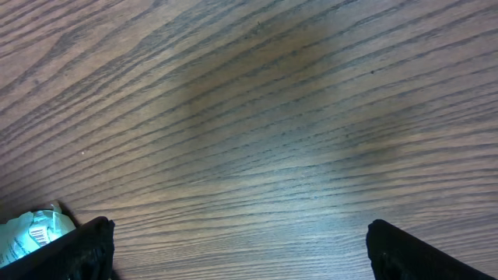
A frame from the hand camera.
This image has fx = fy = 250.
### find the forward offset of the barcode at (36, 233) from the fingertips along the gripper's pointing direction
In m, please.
roughly 0.08 meters

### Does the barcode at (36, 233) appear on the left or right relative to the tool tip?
left

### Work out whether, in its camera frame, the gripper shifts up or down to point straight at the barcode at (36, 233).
down

